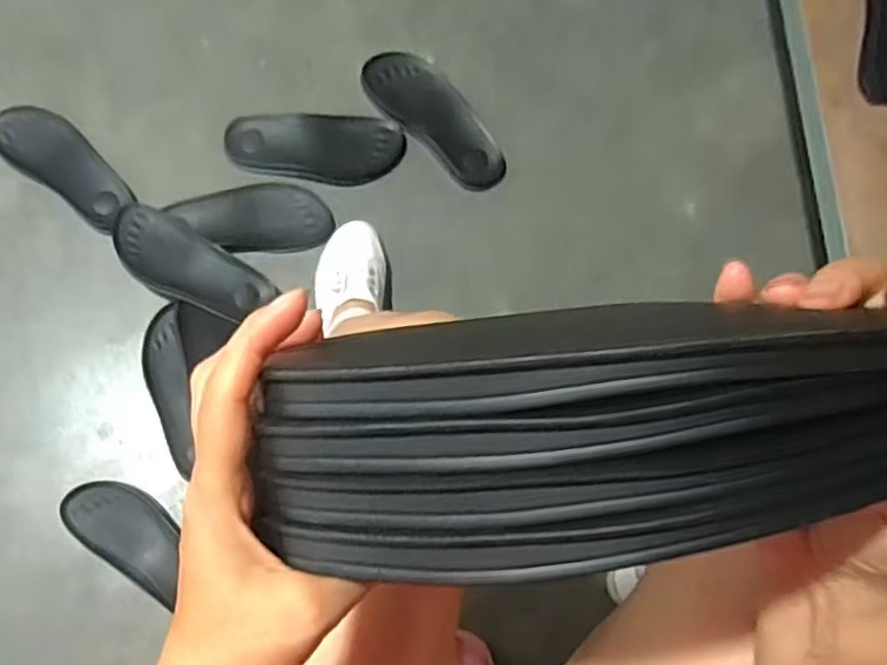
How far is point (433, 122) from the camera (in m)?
0.956
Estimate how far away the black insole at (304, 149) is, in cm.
95.8
